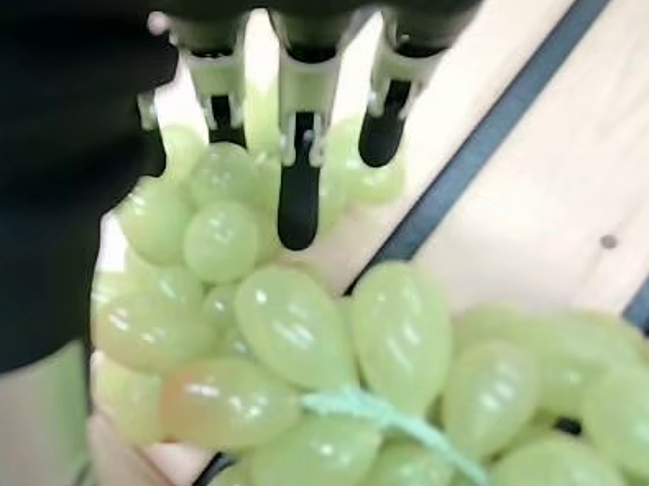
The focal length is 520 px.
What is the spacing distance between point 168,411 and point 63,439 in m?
0.058

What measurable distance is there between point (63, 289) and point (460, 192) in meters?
0.173

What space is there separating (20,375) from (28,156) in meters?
0.027

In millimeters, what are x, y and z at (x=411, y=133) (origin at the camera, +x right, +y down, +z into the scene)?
(32, -41, 216)

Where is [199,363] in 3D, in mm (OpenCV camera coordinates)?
(-32, 31, 128)

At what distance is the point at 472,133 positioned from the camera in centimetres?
21.6

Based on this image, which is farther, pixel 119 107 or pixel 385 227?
pixel 385 227

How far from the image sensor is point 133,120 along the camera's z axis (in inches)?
2.32

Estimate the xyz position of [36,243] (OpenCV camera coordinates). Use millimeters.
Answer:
(-30, 0, 51)

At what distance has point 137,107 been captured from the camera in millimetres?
59

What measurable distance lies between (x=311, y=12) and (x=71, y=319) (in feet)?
0.183

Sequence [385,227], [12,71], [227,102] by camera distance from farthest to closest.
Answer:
[385,227]
[227,102]
[12,71]

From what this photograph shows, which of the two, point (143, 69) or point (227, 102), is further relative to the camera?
point (227, 102)

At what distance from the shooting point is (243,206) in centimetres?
15.4

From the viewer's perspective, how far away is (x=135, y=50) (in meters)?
0.053

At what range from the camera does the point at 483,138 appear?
0.706 ft

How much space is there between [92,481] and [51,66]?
64mm

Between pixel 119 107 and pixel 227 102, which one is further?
pixel 227 102

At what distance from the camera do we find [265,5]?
0.078 m

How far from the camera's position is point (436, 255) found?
0.200 meters

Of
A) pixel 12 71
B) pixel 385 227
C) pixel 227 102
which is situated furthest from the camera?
pixel 385 227

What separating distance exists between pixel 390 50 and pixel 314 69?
0.70 inches

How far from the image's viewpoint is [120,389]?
0.156 metres
